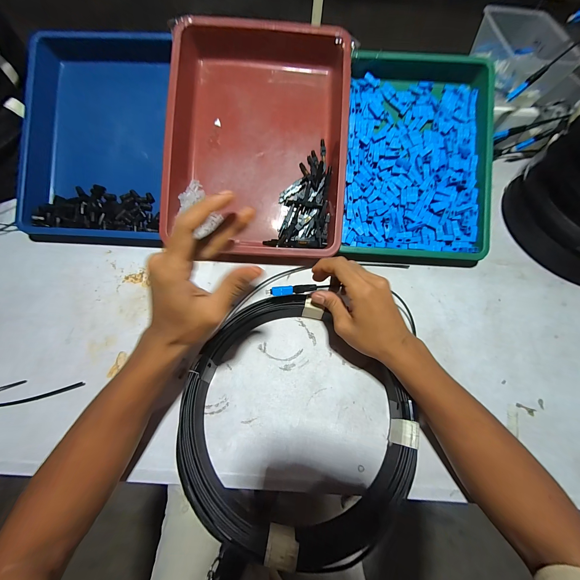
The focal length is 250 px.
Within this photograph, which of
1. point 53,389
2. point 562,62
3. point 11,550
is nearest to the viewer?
point 11,550

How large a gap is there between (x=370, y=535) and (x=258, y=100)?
1.948 ft

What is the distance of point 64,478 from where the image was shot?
221 mm

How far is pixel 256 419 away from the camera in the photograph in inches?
12.04

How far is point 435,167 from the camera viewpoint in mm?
406

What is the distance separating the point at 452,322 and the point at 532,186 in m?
0.253

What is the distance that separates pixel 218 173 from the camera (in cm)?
42.0

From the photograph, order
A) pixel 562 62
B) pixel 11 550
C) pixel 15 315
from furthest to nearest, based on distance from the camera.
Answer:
pixel 562 62
pixel 15 315
pixel 11 550

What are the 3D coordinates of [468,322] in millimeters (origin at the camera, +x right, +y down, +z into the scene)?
(260, 47, 369)

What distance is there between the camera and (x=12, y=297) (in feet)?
1.192

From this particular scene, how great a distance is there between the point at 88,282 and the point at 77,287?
15mm

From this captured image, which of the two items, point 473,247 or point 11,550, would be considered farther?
point 473,247

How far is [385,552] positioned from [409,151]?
1.143m

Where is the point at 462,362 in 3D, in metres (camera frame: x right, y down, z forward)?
(0.233, 0.097, 0.342)

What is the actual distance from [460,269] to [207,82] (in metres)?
0.513

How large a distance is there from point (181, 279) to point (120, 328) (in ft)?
0.725

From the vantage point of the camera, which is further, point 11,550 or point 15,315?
point 15,315

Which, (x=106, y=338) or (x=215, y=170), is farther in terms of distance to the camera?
(x=215, y=170)

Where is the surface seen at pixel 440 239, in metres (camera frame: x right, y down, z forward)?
(0.238, -0.079, 0.400)

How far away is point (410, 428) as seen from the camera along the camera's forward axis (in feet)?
0.881

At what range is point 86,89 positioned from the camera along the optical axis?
411 mm

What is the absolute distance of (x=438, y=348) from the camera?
1.148ft

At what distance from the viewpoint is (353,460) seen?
289 mm
